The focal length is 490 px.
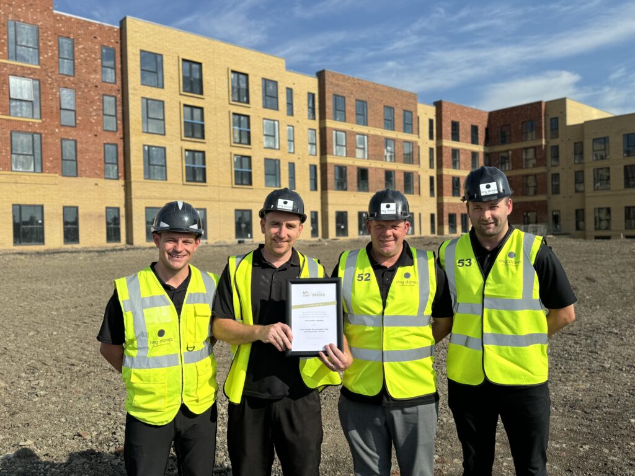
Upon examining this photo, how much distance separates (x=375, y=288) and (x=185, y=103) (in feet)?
112

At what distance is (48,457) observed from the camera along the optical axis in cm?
482

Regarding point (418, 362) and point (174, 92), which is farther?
point (174, 92)

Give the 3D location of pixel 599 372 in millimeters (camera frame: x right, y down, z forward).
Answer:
(4200, 1996, 7238)

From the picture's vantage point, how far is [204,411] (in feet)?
10.8

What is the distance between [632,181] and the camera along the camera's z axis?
4619 cm

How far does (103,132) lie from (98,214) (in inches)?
212

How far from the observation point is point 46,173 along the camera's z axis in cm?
2920

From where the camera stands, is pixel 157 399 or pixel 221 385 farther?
pixel 221 385

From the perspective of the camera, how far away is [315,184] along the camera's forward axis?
43.3 m

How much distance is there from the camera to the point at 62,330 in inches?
409

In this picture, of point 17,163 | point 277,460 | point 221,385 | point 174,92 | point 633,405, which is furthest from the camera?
point 174,92

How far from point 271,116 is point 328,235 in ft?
36.6

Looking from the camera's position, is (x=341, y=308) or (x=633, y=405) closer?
(x=341, y=308)

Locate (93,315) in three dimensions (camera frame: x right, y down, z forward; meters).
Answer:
(-5.40, 1.87, 11.73)

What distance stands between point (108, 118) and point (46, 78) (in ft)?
13.4

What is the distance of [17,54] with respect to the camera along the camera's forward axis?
1117 inches

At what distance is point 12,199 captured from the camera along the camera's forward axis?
28.1m

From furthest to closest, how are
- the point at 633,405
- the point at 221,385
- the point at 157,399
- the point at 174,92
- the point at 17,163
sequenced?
1. the point at 174,92
2. the point at 17,163
3. the point at 221,385
4. the point at 633,405
5. the point at 157,399

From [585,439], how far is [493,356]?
102 inches

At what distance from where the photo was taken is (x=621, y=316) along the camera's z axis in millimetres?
11023

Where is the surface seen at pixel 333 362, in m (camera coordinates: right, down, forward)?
(0.11, 0.81, 3.14)

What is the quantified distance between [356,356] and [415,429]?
620 mm
